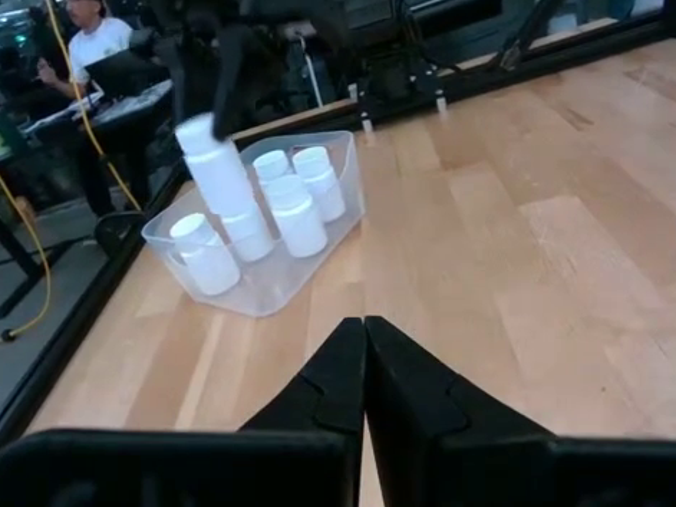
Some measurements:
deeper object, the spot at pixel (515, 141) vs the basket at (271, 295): The spot at pixel (515, 141)
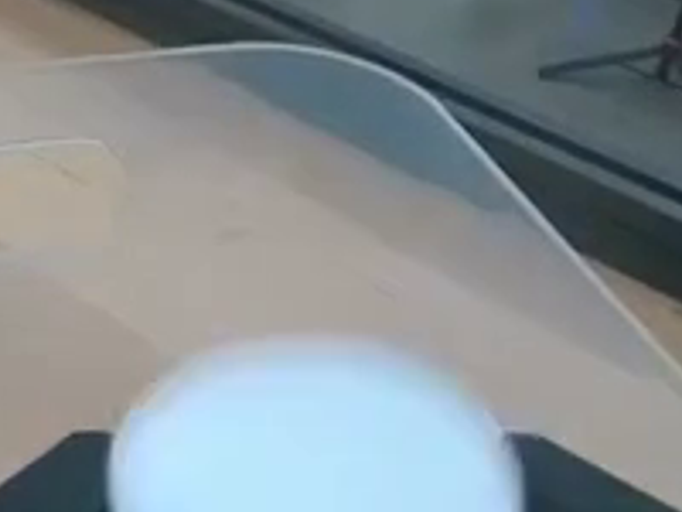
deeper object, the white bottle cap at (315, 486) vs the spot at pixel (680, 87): The spot at pixel (680, 87)
